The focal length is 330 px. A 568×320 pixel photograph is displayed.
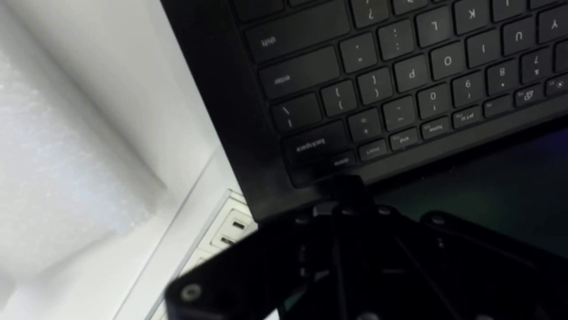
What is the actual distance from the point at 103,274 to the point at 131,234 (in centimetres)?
3.3

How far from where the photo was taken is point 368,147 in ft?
0.567

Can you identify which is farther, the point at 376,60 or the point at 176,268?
the point at 176,268

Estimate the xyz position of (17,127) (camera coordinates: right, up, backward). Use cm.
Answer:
(-10.8, 1.4, -13.1)

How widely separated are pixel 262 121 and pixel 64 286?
15.6 cm

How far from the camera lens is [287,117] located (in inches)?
6.31

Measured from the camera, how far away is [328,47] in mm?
150

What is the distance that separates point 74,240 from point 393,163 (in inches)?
6.94

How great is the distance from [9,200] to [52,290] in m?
0.068

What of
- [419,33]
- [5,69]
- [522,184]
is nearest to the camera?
[5,69]

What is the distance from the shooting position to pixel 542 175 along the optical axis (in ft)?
0.646

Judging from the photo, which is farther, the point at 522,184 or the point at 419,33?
the point at 522,184

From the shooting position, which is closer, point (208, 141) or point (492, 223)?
point (208, 141)

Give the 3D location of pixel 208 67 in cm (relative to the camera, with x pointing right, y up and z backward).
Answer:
(-3.5, 4.2, -14.7)

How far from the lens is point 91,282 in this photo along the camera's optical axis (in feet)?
0.639

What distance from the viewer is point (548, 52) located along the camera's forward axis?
168 millimetres

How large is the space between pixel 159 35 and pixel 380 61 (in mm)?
104

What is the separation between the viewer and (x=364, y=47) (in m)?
0.153

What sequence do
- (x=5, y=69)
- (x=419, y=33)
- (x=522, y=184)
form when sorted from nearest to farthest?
(x=5, y=69) → (x=419, y=33) → (x=522, y=184)

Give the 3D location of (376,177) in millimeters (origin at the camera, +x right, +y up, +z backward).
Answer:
(51, -9, -182)

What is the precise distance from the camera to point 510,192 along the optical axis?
0.198 m

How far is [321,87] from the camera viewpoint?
6.23 inches

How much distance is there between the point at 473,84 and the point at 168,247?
0.191m
